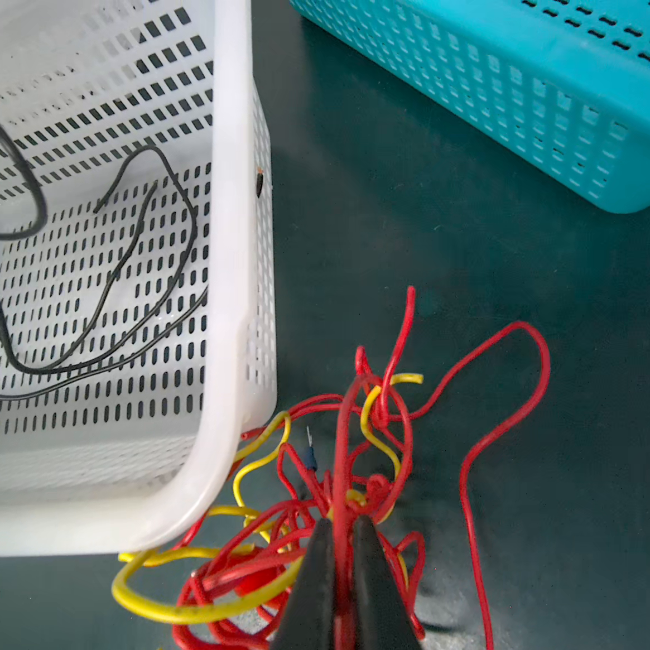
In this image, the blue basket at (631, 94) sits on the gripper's right.
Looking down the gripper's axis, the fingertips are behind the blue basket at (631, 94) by 6.5 centimetres.
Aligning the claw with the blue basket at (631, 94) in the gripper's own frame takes 8.5 centimetres to the right and 9.6 centimetres up.
